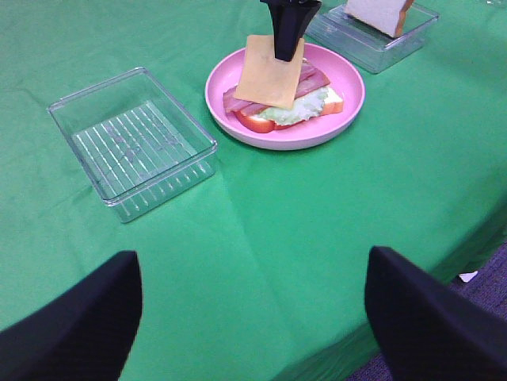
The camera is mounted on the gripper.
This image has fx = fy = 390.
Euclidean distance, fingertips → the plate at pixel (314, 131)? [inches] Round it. 16 inches
